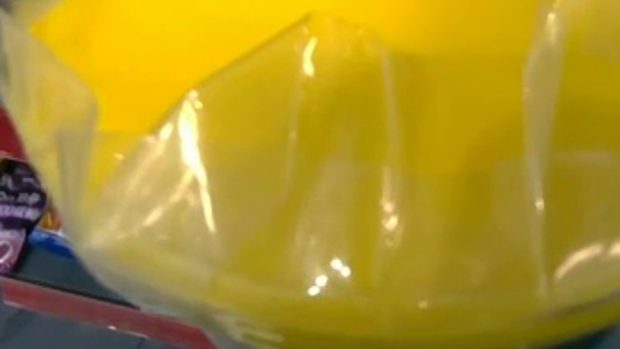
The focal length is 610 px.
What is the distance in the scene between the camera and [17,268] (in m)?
0.90

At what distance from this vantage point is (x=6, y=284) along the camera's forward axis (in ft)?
2.97

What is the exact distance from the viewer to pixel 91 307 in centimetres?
85.5

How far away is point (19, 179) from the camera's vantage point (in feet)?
3.23
